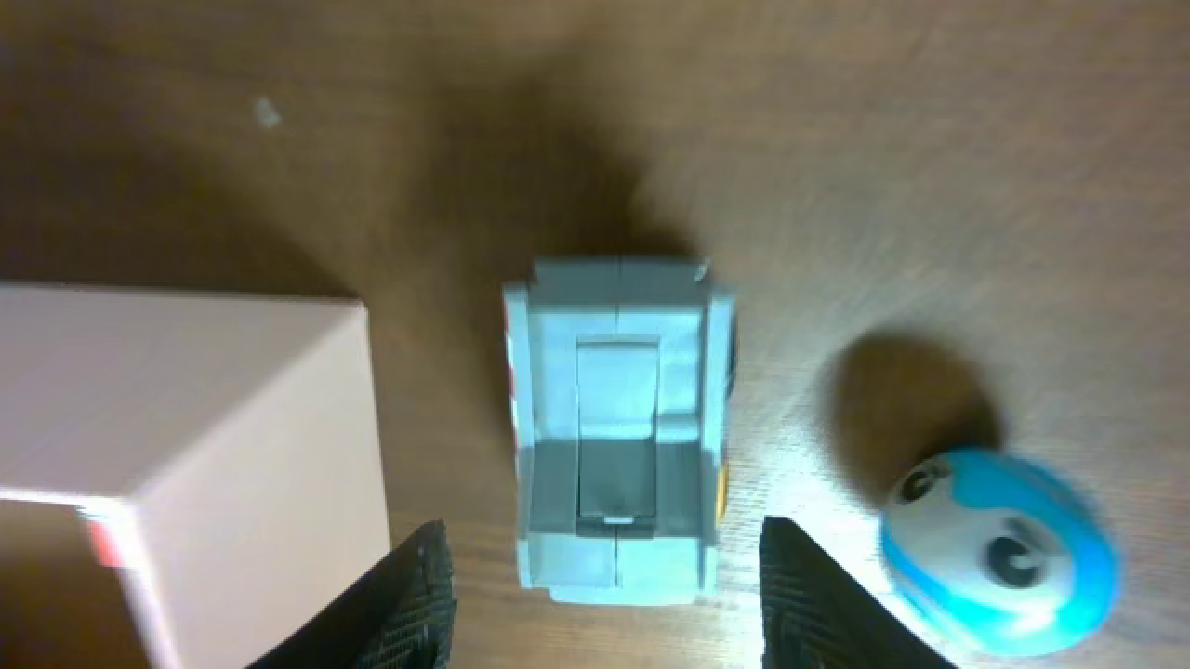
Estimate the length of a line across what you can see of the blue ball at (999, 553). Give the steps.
Real size ~ 5.5 cm
Opposite edges: (926, 619), (1071, 489)
Size in pixels = sqrt((1071 - 926)**2 + (619 - 489)**2) = 195 px
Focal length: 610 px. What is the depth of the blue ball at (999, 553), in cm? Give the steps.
Distance from the camera = focal length * real size / size in pixels = 610 * 5.5 / 195 = 17.2 cm
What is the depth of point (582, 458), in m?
0.143
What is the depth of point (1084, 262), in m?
0.180
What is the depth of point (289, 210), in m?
0.188
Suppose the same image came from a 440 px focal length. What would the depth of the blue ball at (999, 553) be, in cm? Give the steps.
Distance from the camera = focal length * real size / size in pixels = 440 * 5.5 / 195 = 12.4 cm
